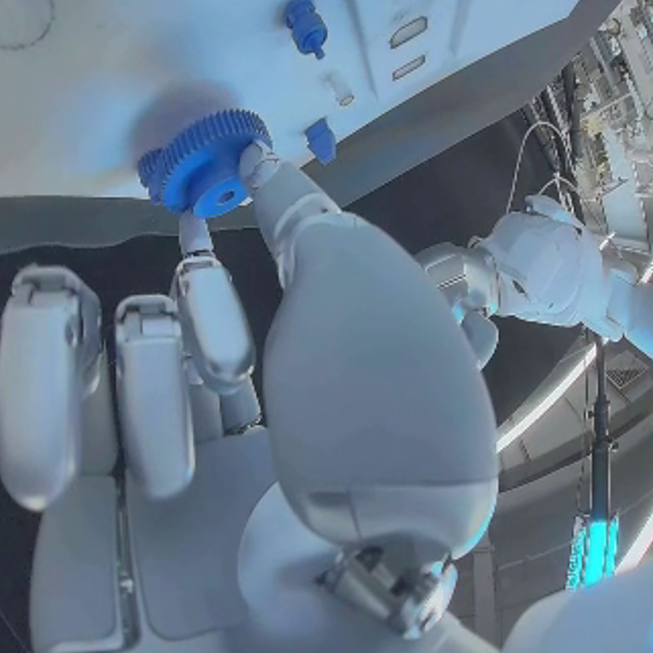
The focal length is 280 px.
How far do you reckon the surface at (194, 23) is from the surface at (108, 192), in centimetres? About 10.9 centimetres apart.
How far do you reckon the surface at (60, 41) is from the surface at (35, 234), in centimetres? About 13.8 centimetres apart.
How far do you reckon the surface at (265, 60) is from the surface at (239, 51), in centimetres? About 1.7 centimetres apart.
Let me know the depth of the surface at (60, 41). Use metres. It's about 0.036 metres away.
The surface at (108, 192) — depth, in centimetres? Around 12.2 centimetres.
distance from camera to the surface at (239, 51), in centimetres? Close to 8.8 centimetres.
